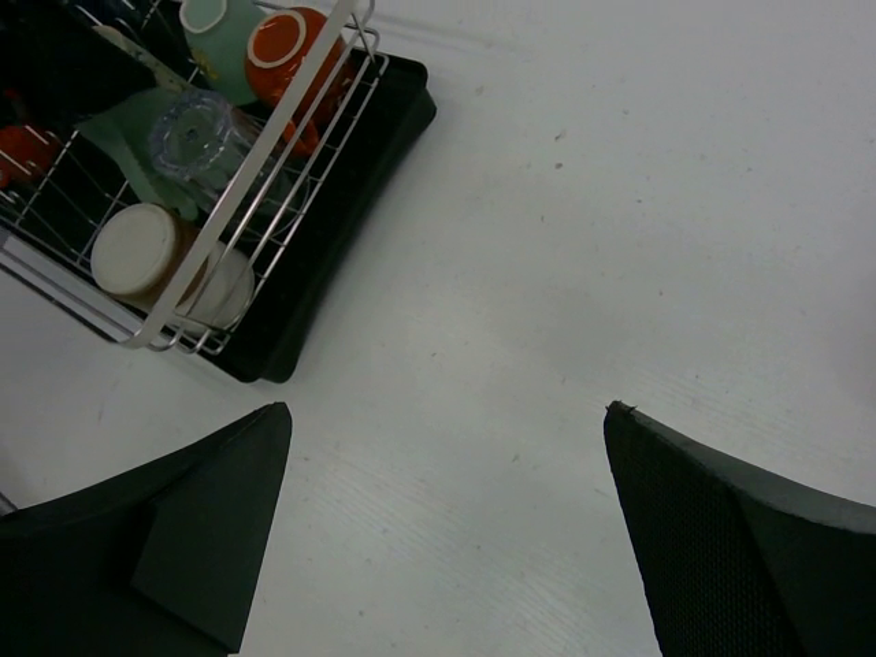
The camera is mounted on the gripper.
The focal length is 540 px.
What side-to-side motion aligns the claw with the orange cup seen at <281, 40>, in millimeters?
121 left

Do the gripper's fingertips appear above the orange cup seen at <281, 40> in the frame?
no

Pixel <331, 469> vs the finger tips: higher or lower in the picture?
lower

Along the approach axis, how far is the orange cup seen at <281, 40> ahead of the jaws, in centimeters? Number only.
33.2

